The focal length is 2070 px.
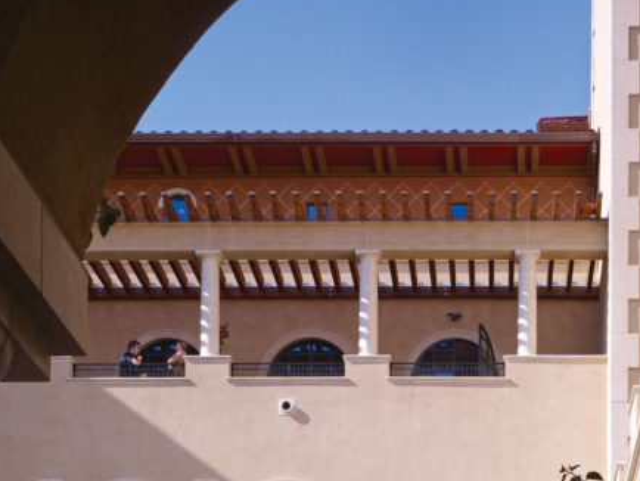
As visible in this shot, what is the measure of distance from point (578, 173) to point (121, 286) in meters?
9.48

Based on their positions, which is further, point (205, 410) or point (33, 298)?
point (205, 410)

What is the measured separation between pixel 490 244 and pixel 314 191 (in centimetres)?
352

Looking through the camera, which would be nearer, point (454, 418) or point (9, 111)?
point (9, 111)

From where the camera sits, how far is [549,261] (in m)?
40.5

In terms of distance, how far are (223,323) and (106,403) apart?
18.3 ft

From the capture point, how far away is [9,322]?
5054 millimetres

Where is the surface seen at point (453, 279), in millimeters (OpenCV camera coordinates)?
(2702, 790, 41913)

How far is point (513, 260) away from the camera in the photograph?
39737mm

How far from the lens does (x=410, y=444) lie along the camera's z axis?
37.0 metres

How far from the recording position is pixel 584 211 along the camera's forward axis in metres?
39.8

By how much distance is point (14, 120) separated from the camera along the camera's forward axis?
16.3 ft

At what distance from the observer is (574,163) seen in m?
40.2

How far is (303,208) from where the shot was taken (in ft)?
130

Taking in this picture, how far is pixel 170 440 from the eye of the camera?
122 feet

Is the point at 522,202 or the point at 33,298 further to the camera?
the point at 522,202

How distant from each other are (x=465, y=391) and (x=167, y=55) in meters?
31.8

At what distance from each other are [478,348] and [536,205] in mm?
3948

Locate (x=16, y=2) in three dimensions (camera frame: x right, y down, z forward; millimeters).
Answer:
(-692, -545, 4824)

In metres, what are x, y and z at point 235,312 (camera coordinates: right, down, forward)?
(-1.74, 1.47, 42.78)

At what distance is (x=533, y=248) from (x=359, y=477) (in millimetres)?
5531
